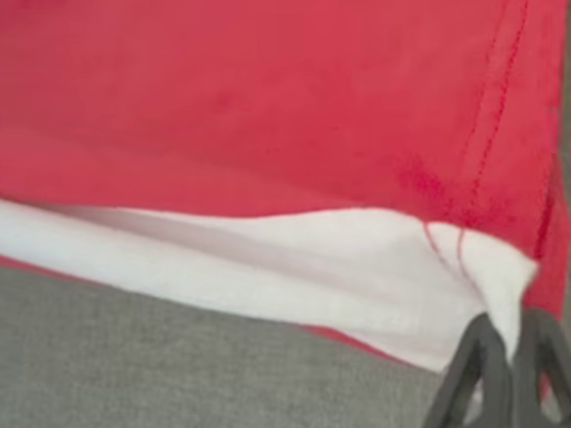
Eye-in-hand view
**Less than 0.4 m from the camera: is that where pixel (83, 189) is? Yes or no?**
Yes

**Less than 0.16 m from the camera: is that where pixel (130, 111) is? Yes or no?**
No

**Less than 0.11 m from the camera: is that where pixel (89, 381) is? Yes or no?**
No

